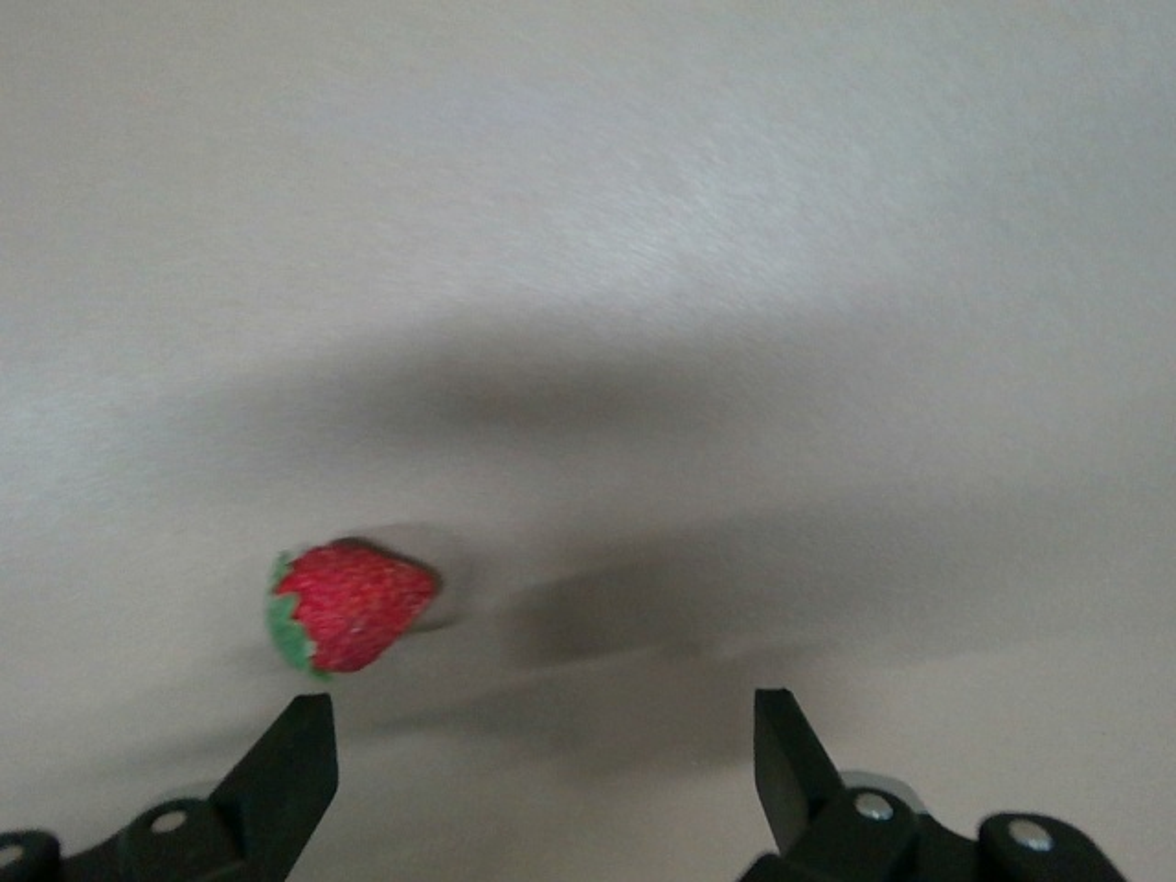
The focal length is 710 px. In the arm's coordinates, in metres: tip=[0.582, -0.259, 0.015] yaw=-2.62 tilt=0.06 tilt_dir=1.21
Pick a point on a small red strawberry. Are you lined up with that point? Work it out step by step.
Small red strawberry: at (344, 598)
Where the gripper would land: (554, 661)
Offset right in the picture ≈ -0.046 m
Offset up in the picture ≈ 0.025 m
Picture right, in the arm's axes = (cos(yaw), sin(yaw)) = (cos(-2.62), sin(-2.62)) = (-0.867, -0.498)
Picture up, in the arm's axes = (-sin(yaw), cos(yaw)) = (0.498, -0.867)
Move = offset right × picture right + offset up × picture up = -0.046 × (-0.867, -0.498) + 0.025 × (0.498, -0.867) = (0.052, 0.001) m
Goal = tip + move = (0.582, -0.259) + (0.052, 0.001) = (0.634, -0.258) m
Distance to move = √(0.052² + 0.001²) = 0.052 m
Lined up (within 0.02 m)? 0.052 ≥ 0.02, so no
